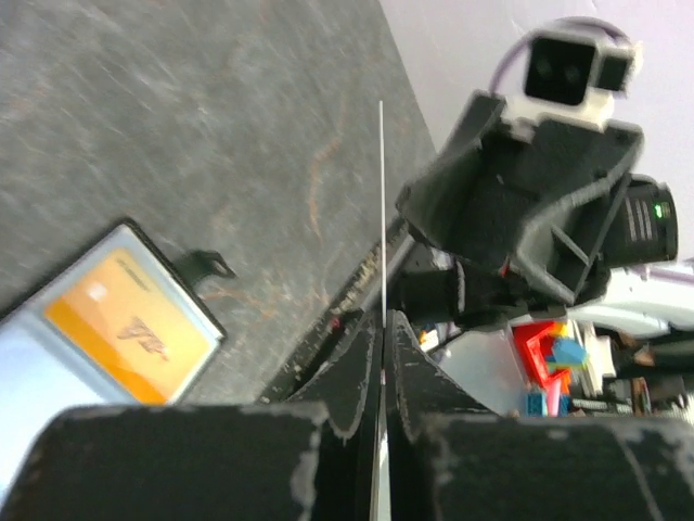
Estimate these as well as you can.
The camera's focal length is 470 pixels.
estimated depth of the surface at column 395, row 110	61.4 cm.
point-to-point distance the surface at column 77, row 125–the surface at column 395, row 110	41.7 cm.
the surface at column 77, row 125 distance from viewpoint	27.9 cm.
the surface at column 402, row 64 distance from viewpoint	68.3 cm.
the surface at column 598, row 373 depth (from camera)	132.6 cm.
